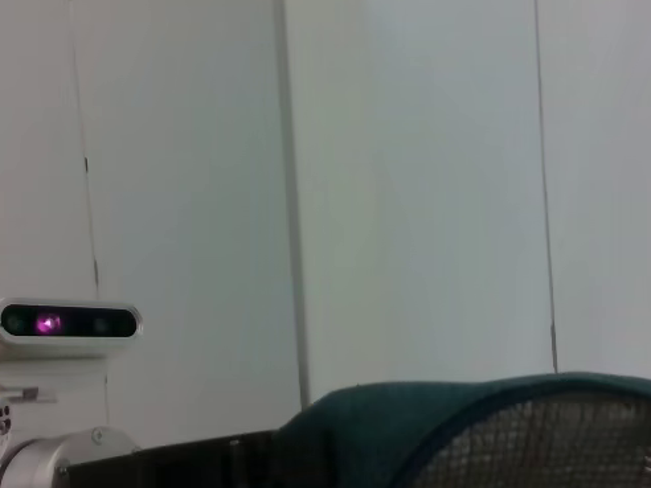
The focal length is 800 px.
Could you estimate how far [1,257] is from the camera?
1358mm

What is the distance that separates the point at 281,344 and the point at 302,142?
0.386 metres

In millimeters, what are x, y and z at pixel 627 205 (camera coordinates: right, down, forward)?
(252, -32, 667)

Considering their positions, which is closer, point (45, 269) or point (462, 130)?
point (462, 130)

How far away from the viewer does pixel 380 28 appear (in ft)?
3.478

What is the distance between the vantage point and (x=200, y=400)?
147.7 cm

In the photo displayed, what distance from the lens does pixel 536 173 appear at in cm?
77.9

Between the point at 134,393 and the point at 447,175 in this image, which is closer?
the point at 447,175

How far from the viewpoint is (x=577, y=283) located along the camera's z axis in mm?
740

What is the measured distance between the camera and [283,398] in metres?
1.514

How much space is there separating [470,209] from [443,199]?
6.1 cm

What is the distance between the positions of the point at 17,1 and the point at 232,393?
0.761 metres

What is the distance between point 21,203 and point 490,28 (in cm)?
87.1

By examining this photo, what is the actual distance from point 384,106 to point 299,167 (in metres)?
0.358

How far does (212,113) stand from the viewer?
1424 mm

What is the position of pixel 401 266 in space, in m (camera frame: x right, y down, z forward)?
(0.103, 0.030, 1.075)

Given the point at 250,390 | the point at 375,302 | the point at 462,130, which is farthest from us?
the point at 250,390

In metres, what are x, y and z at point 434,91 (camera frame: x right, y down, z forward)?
(0.129, -0.180, 0.948)

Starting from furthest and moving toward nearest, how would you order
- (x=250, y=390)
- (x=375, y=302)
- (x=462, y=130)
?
(x=250, y=390) → (x=375, y=302) → (x=462, y=130)

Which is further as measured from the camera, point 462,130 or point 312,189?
point 312,189

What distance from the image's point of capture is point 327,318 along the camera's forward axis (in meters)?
1.359

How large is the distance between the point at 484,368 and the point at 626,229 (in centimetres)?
29.0

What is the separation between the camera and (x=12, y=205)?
4.441 ft
